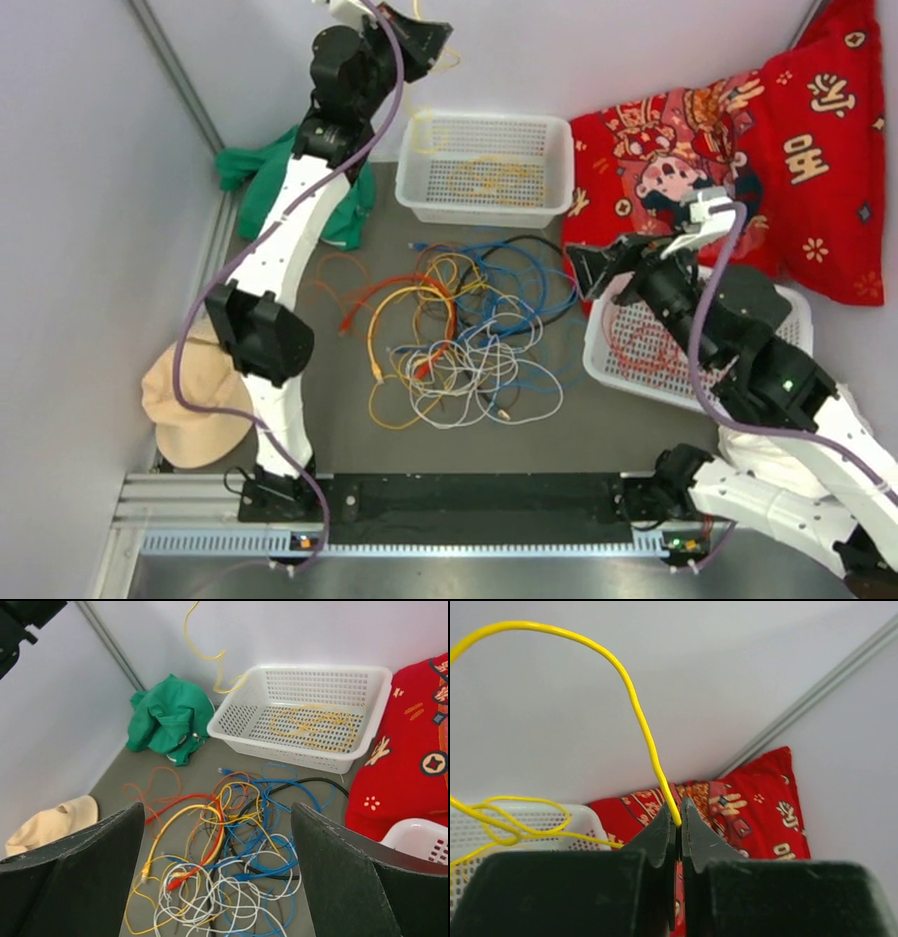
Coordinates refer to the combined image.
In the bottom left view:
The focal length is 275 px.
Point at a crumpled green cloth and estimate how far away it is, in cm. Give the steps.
Location: (171, 717)
Endpoints: (158, 753), (182, 680)
Size in pixels = √((182 - 158)² + (753 - 680)²) = 77 px
Real size ≈ 21.1 cm
Distance from the camera = focal length · real size / size in pixels = 275 · 21.1 / 77 = 75.4 cm
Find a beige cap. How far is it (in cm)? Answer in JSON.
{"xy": [50, 825], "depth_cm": 71.4}
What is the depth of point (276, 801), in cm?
58.1
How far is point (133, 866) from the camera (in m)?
0.129
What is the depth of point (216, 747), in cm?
74.6
